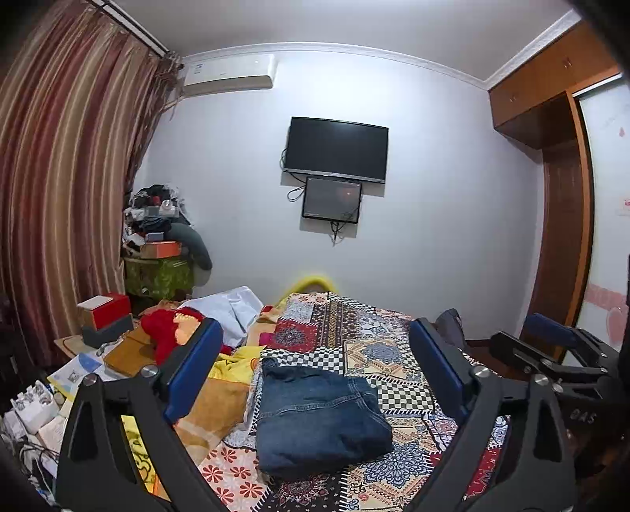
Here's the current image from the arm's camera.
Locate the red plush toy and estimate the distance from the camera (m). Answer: 169,327, 0.68 metres
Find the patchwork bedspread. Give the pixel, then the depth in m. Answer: 378,351, 0.69 metres
